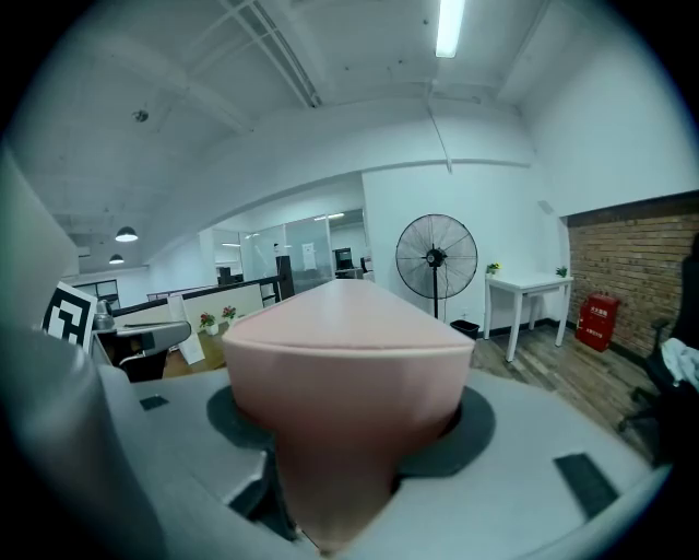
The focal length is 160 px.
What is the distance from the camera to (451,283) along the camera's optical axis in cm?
136.9

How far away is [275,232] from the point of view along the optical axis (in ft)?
13.98

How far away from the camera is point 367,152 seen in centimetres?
166.3

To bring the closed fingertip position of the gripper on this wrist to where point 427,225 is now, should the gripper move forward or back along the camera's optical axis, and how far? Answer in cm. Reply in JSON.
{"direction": "forward", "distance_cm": 127.1}

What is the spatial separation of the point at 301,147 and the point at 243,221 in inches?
128.34

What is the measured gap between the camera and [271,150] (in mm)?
1936

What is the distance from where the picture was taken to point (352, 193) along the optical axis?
11.963 feet

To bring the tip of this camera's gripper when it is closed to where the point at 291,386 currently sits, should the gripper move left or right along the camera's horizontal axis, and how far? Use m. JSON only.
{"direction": "left", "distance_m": 0.017}

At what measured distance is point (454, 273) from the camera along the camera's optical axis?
133.1 cm

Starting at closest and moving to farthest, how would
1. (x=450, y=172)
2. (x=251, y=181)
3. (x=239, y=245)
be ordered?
(x=450, y=172)
(x=251, y=181)
(x=239, y=245)

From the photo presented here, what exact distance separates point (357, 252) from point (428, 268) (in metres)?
5.36

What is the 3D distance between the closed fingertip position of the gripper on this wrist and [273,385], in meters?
0.06

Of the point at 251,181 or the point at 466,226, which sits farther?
the point at 251,181

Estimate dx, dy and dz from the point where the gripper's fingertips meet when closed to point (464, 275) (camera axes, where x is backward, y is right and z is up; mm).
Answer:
(-1137, 980, 43)

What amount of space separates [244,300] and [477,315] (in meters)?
2.51

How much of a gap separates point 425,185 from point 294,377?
2.06 metres

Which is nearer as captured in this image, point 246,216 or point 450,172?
point 450,172

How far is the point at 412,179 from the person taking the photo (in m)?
1.64

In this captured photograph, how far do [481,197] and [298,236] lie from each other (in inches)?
152.83

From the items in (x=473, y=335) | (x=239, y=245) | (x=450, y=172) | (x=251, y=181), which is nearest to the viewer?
(x=473, y=335)

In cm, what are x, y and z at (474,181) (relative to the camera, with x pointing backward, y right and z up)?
(-146.8, 141.1, 105.9)

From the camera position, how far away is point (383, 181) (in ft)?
5.63

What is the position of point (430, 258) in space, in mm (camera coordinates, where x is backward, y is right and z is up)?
(-1366, 706, 134)

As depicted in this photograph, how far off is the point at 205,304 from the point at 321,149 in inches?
82.56

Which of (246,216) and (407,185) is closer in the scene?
(407,185)

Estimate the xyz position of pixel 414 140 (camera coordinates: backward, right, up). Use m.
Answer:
(-1.520, 0.733, 1.535)

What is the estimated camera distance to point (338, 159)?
5.738ft
